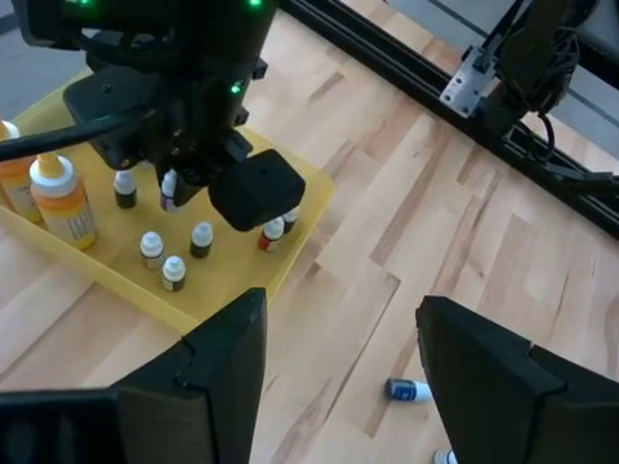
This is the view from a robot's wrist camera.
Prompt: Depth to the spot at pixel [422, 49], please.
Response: 669 mm.

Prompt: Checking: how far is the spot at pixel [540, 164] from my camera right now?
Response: 588 mm.

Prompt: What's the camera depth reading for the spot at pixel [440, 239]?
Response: 493 mm.

